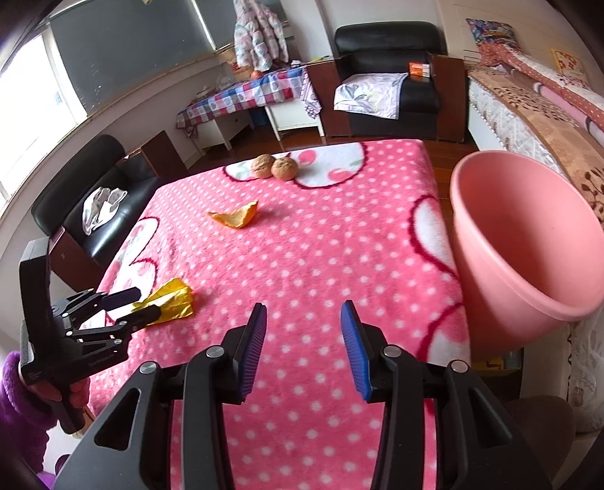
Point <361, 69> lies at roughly 1237 millimetres from the camera.
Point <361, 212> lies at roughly 240 millimetres from the camera.
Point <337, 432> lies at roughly 117 millimetres from the camera.
